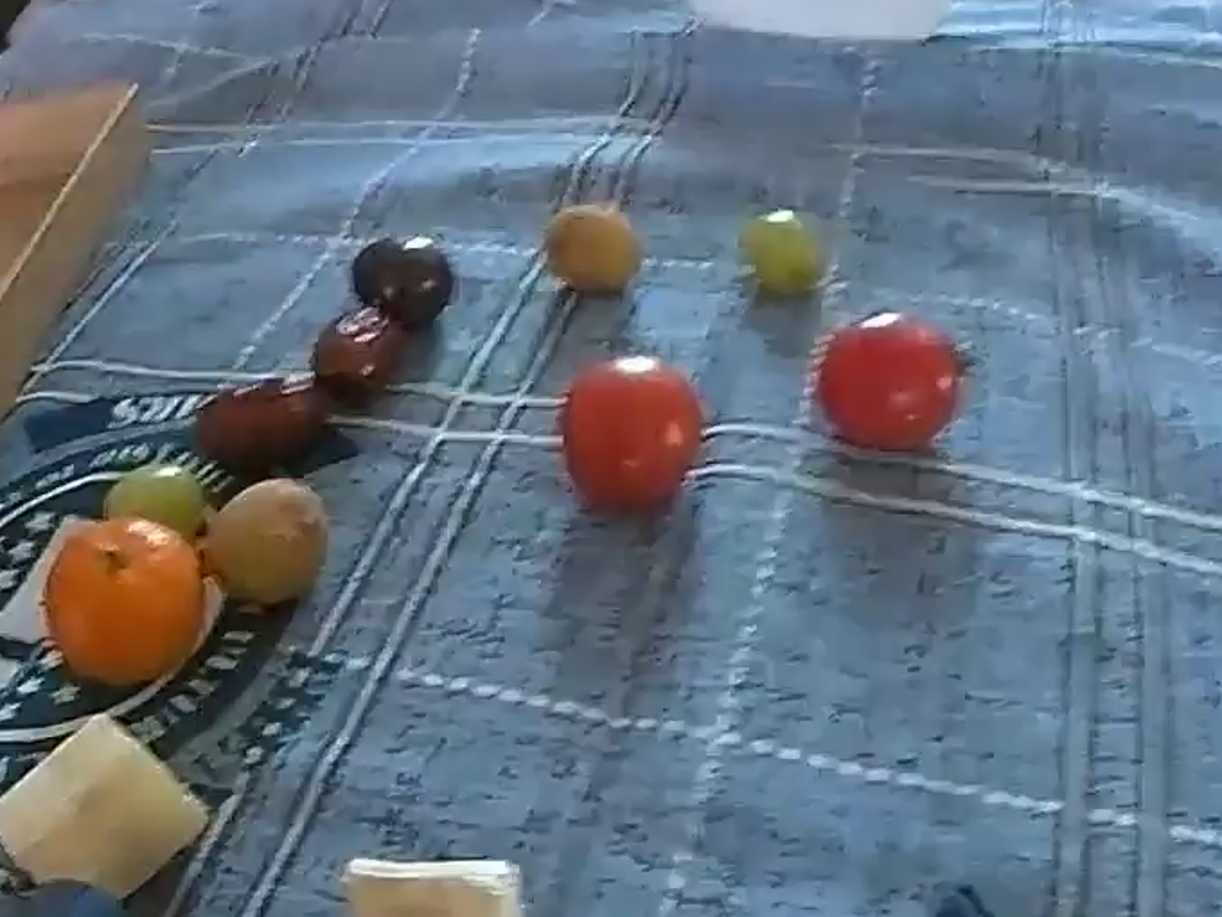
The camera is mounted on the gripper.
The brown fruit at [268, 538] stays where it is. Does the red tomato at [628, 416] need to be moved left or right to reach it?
left
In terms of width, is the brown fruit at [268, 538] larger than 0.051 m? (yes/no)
no
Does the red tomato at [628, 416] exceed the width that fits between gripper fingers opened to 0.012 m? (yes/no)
yes
